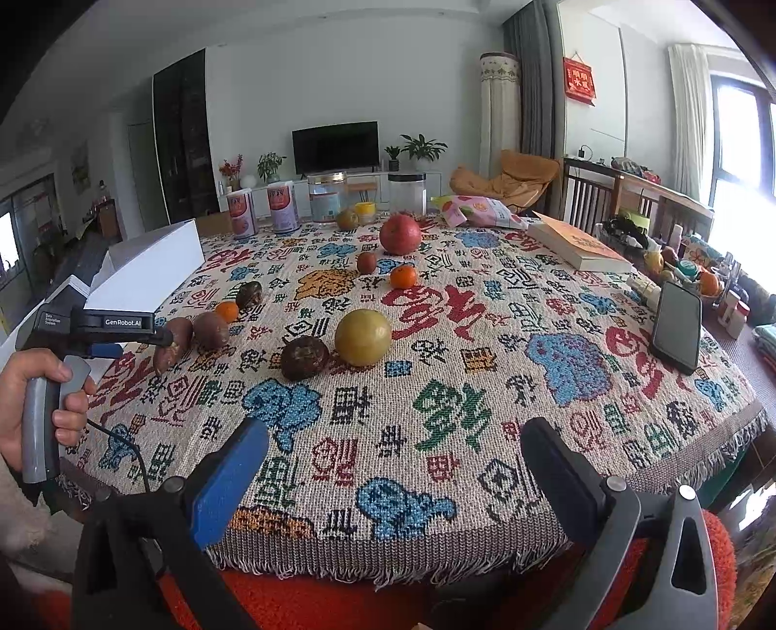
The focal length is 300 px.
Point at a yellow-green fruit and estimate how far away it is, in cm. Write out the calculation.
Pixel: (362, 338)
Edge pixels: (334, 338), (391, 338)
Span in pixels = 391 - 334 = 57 px
Actual span: about 4.8 cm
Depth = focal length * actual span / span in pixels = 300 * 4.8 / 57 = 25.3 cm
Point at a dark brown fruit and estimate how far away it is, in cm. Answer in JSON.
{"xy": [305, 355], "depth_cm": 25.0}
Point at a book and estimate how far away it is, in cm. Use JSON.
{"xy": [577, 248], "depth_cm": 43.9}
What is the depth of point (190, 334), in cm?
29.2
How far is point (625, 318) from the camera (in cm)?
31.6
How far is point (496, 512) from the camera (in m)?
0.153
